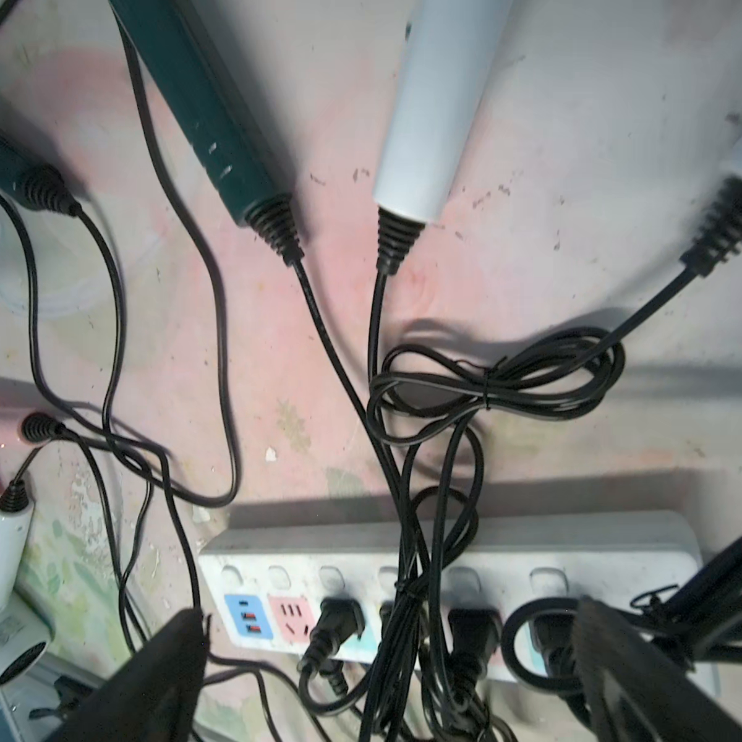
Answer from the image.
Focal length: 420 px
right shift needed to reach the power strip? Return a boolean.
True
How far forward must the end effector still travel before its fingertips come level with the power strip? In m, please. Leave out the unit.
0.069
